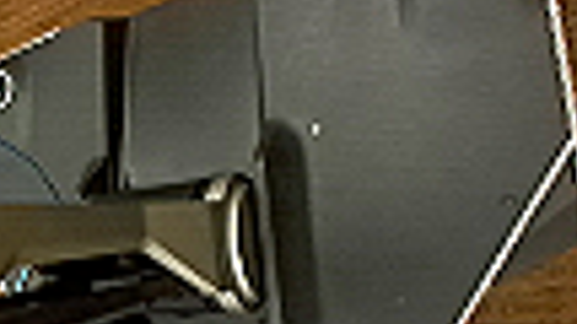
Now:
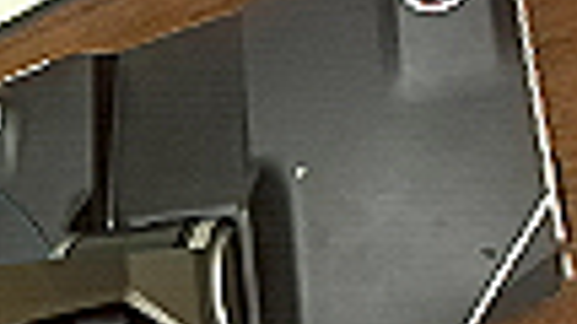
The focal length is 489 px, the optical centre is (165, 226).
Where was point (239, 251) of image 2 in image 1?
[255, 206]
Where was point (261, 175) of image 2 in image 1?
[277, 133]
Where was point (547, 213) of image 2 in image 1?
[569, 158]
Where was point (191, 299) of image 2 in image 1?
[208, 251]
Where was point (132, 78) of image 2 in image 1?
[143, 40]
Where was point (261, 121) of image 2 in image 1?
[275, 77]
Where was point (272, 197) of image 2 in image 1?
[288, 154]
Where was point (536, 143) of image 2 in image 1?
[558, 83]
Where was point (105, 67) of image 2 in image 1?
[115, 34]
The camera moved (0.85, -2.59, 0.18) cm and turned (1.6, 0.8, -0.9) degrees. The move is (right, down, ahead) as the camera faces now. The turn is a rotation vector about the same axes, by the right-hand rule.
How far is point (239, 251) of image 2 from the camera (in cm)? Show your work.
Match in image 1: (255, 206)
Lens distortion: small
Without the rotation = (255, 206) rotated by (-1.6, -0.8, 0.9) degrees = (248, 221)
Parallax in y = 221 - 251 = -30 px
Pixels from centre = 221 - 226 = -5 px
Depth = (focal length * move down - pixels from centre * move ahead) / parallax = (489 * (-2.59) - (-5) * 0.18) / (-30) = (-1266.51 - (-0.9)) / (-30) = -1265.61 / (-30) = 42.2 cm
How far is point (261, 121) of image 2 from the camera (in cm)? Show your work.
Match in image 1: (275, 77)
Lens distortion: small
Without the rotation = (275, 77) rotated by (-1.6, -0.8, 0.9) degrees = (269, 94)
Parallax in y = 94 - 121 = -27 px
Pixels from centre = 94 - 226 = -132 px
Depth = (focal length * move down - pixels from centre * move ahead) / parallax = (489 * (-2.59) - (-132) * 0.18) / (-27) = (-1266.51 - (-23.76)) / (-27) = -1242.75 / (-27) = 46.0 cm
